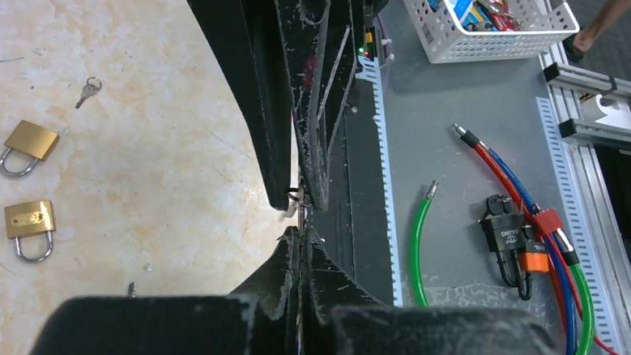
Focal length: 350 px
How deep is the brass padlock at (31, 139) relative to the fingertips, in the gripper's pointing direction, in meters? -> Looking down the gripper's axis, the fingertips are behind the brass padlock at (31, 139) by 0.184 m.
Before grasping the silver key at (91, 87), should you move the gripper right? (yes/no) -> No.
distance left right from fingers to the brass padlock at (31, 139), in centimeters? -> The horizontal offset in the image from the tool tip to the brass padlock at (31, 139) is 27.3 cm left.
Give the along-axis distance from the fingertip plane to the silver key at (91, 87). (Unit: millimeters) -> The forward offset of the silver key at (91, 87) from the gripper's fingertips along the gripper's pointing direction is 266 mm.
